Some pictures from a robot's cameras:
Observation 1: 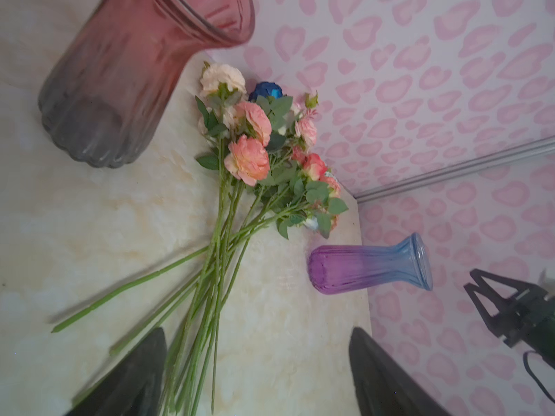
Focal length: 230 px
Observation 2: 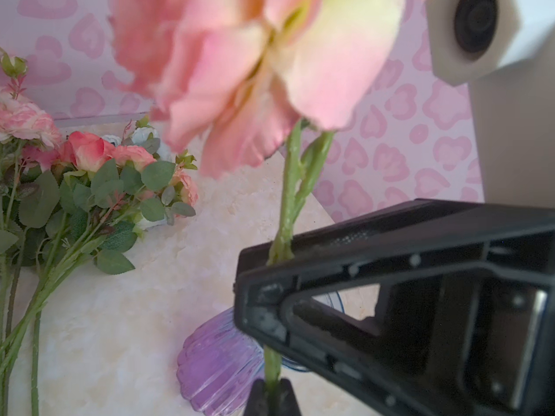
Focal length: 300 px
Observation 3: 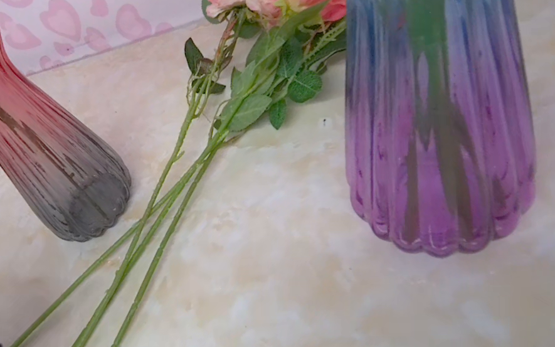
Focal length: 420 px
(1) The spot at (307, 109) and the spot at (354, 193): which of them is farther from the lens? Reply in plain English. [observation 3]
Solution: The spot at (307, 109), I'd say.
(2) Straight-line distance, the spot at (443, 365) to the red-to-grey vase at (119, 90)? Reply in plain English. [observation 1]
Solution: Just about 92.4 cm.
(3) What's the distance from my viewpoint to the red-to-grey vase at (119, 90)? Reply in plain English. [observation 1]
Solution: That's 16.8 cm.
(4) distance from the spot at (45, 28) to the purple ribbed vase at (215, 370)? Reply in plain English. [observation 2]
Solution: Around 48.7 cm, point to point.
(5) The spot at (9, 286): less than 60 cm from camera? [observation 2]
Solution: yes
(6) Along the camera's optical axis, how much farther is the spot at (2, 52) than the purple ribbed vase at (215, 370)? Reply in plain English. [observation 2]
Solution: About 8.3 cm further away.
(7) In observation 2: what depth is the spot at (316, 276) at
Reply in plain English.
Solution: Its depth is about 8.2 cm.
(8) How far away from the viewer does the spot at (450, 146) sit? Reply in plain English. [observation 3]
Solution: 24.5 cm from the camera.
